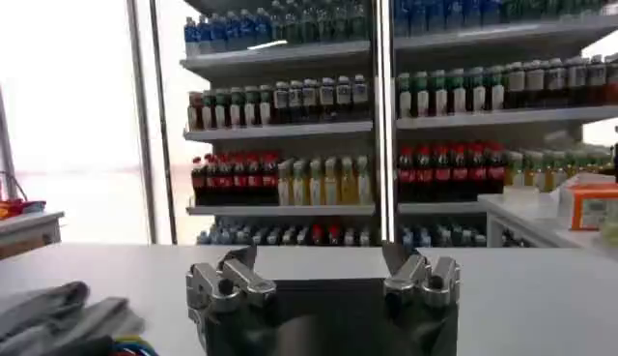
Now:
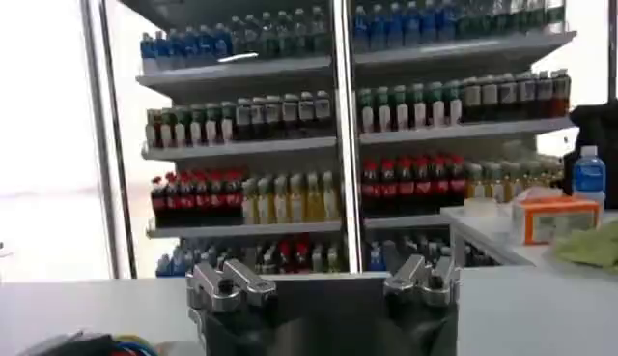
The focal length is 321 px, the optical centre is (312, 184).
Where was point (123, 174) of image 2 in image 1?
[167, 154]
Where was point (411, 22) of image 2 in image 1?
[454, 5]
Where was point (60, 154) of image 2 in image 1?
[105, 134]
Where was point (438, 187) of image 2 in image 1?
[476, 174]
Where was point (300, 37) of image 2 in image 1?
[340, 21]
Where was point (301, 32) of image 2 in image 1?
[341, 16]
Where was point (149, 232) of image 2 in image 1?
[189, 209]
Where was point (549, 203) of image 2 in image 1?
[600, 189]
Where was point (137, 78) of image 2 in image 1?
[181, 62]
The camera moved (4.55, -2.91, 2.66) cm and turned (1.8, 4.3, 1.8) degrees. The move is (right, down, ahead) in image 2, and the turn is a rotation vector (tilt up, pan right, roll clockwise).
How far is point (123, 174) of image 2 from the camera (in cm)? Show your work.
Match in image 1: (167, 154)
Lens distortion: small
Corrected for the turn = (167, 154) rotated by (-1.8, -4.3, -1.8) degrees = (137, 168)
Parallax in x = 137 - 123 = 14 px
Pixels from centre = 137 - 312 = -175 px
Depth = (focal length * move right - pixels from centre * move ahead) / parallax = (321 * 4.55 - (-175) * 2.66) / 14 = (1460.55 - (-465.5)) / 14 = 1926.05 / 14 = 137.6 cm
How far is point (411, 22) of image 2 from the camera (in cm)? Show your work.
Match in image 1: (454, 5)
Lens distortion: small
Corrected for the turn = (454, 5) rotated by (-1.8, -4.3, -1.8) degrees = (419, 19)
Parallax in x = 419 - 411 = 8 px, too small to triangulate
Estimated depth ≈ 134.3 cm
